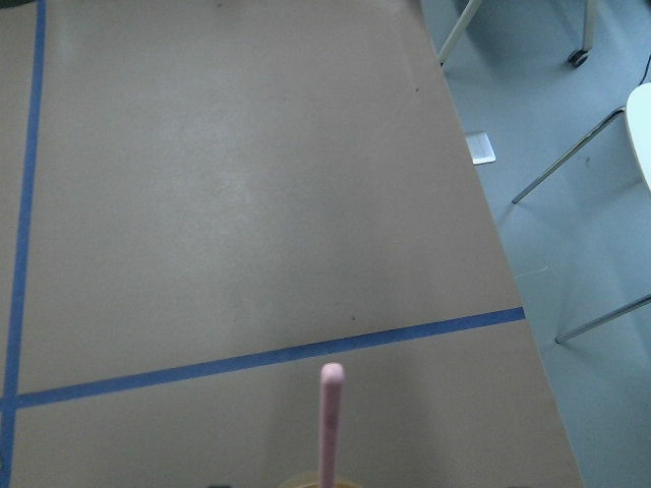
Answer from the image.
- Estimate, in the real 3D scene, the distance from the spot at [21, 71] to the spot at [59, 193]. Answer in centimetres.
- 14.9 cm
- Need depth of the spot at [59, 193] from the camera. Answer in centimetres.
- 40.7 cm
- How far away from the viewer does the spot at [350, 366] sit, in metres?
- 0.361 m
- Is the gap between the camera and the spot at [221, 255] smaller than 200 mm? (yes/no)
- No
